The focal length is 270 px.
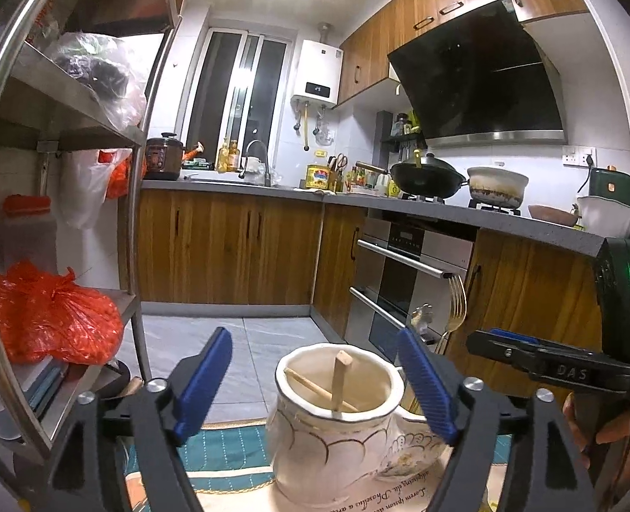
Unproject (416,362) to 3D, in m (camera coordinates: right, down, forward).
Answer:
(0.042, 0.044, 0.099)

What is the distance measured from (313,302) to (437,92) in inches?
56.37

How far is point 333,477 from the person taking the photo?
0.416ft

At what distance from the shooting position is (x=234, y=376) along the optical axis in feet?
3.359

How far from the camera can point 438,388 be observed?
3.11 inches

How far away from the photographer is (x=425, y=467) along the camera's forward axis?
170 millimetres

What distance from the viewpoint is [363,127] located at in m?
1.833

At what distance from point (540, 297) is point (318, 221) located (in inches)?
50.35

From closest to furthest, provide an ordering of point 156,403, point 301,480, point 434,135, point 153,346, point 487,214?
point 156,403
point 301,480
point 487,214
point 153,346
point 434,135

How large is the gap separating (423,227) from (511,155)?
0.693 m

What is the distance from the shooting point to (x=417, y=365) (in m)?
0.097

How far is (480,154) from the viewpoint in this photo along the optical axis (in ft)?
3.644

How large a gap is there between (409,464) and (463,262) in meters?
0.596

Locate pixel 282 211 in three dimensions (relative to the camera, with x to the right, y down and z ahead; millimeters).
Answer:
(-179, -253, 1488)

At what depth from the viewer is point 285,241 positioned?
5.031ft

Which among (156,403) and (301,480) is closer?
(156,403)

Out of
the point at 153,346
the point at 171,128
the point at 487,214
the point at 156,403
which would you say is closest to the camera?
the point at 156,403

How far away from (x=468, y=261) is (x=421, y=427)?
22.61 inches

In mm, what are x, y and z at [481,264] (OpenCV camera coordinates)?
(419, 18, 581)

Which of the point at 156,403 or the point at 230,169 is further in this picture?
the point at 230,169

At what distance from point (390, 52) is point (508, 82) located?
0.744m

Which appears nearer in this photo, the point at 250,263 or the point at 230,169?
the point at 250,263

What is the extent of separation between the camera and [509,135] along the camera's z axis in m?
0.881
